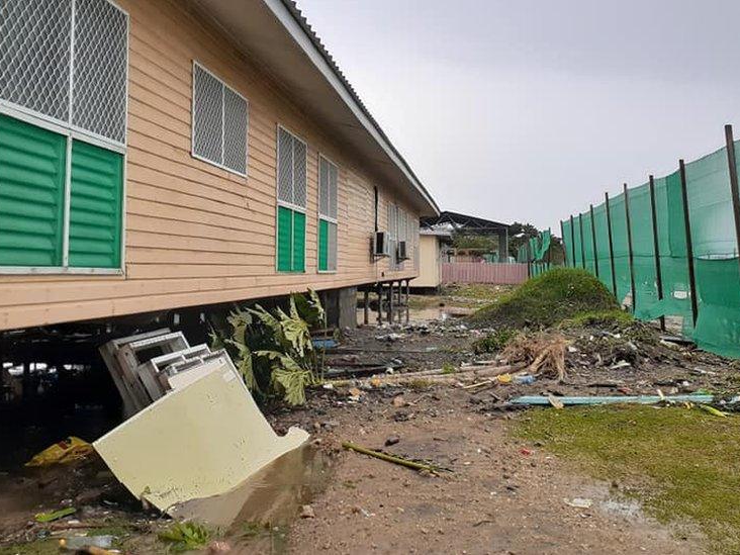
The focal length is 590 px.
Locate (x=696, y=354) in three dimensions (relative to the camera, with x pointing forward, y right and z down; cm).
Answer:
(937, 510, 120)

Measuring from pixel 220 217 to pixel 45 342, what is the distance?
3445 millimetres

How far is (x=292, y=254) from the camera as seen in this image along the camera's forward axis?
8.42 meters

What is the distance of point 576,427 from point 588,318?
743 centimetres

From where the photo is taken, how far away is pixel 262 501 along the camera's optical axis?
160 inches

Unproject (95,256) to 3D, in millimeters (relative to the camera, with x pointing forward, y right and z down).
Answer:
(4055, -1900, -147)

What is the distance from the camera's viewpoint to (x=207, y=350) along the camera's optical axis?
5.59 meters

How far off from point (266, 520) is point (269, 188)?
475cm

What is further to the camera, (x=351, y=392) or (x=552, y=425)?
(x=351, y=392)

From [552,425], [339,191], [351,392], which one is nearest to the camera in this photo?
[552,425]

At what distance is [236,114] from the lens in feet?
21.8

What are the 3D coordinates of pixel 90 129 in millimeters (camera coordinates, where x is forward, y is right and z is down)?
(3993, -1905, -1006)

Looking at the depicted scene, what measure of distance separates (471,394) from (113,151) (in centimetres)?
494

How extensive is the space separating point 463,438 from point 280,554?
2.60 metres

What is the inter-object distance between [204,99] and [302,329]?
278 cm

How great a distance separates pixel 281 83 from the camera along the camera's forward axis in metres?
7.92

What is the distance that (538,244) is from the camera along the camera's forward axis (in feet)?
96.9

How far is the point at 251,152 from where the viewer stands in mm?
7058

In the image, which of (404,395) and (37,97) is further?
(404,395)

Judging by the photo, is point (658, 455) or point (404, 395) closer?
point (658, 455)

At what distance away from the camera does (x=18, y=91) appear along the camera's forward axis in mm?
3355

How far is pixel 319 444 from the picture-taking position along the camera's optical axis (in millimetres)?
5390

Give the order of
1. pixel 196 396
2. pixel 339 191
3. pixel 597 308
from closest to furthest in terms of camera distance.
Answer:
1. pixel 196 396
2. pixel 339 191
3. pixel 597 308
